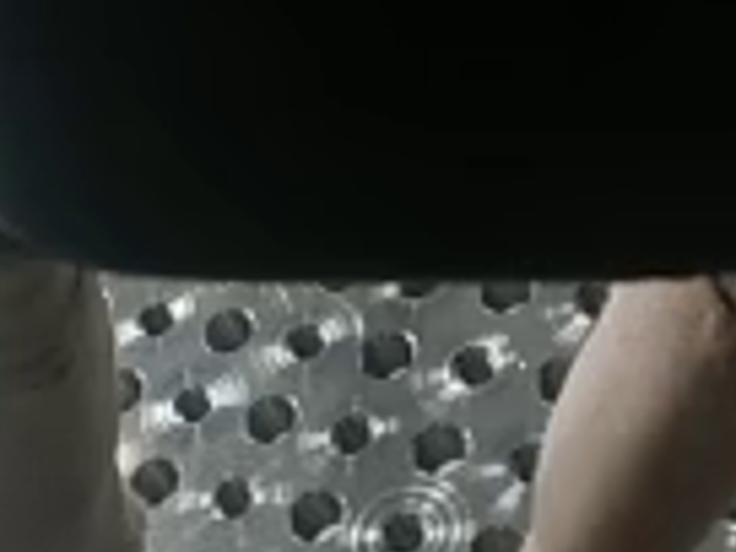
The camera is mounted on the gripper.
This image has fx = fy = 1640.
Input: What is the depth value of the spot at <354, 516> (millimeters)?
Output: About 228 millimeters.
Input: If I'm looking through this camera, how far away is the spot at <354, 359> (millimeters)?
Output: About 246 millimeters.
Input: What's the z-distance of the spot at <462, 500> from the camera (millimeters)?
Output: About 224 millimeters.
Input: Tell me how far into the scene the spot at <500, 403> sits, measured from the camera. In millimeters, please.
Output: About 232 millimeters.
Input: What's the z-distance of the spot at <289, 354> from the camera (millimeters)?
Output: About 250 millimeters.
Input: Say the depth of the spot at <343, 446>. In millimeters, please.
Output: About 239 millimeters.
